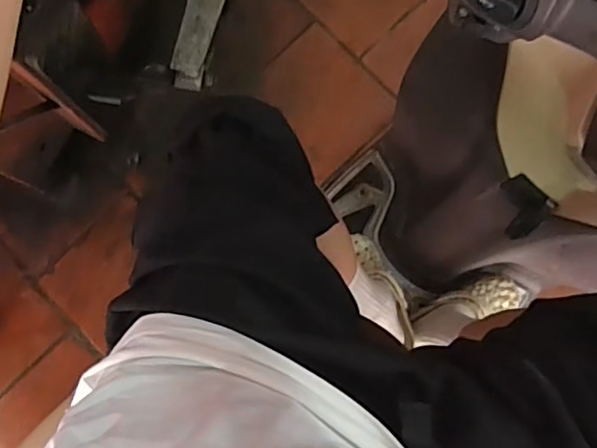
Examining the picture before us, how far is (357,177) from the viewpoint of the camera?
1039 mm

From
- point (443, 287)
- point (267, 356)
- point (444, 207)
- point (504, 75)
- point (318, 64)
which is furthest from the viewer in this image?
point (318, 64)

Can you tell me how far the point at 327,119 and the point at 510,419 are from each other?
1.003m

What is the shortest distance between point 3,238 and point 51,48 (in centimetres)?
59.5

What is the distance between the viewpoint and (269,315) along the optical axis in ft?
1.524

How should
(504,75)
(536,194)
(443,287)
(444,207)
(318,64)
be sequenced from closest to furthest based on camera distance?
1. (504,75)
2. (536,194)
3. (444,207)
4. (443,287)
5. (318,64)

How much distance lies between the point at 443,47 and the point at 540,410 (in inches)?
16.98

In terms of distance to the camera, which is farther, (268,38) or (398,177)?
(268,38)

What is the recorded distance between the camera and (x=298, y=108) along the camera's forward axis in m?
1.366

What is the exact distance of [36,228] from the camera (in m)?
1.272

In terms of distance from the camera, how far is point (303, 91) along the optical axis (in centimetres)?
136.6

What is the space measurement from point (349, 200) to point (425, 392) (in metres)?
0.602

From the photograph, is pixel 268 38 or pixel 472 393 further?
pixel 268 38

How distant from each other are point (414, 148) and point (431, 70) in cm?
17.5

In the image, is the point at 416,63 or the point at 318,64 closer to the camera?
the point at 416,63

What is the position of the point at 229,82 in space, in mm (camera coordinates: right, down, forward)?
(-169, -344, 1369)

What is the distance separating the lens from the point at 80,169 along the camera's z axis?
4.141 ft

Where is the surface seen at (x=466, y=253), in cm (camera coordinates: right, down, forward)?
(25.2, 4.5, 88.4)

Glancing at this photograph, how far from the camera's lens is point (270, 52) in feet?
4.506

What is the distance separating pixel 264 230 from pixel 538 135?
319 millimetres

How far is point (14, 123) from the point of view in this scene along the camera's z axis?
0.986 meters

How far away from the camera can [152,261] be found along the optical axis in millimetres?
494

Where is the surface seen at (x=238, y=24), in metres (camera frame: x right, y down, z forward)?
(-0.149, -0.486, 1.378)
